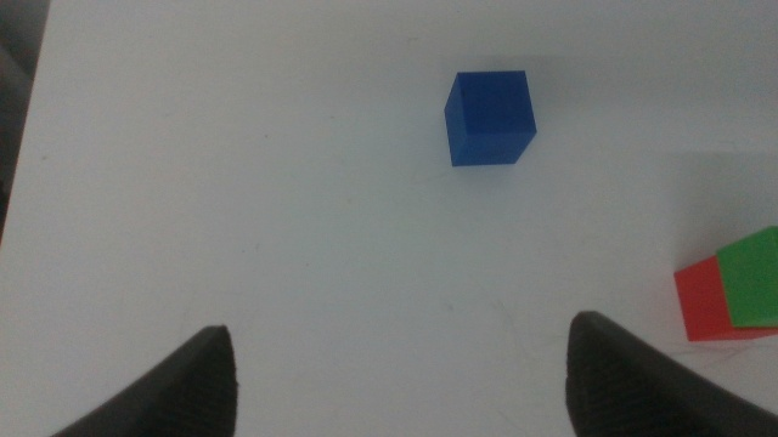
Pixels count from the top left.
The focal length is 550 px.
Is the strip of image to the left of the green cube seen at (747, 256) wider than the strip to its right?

Yes

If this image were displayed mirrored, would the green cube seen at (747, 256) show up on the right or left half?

Left

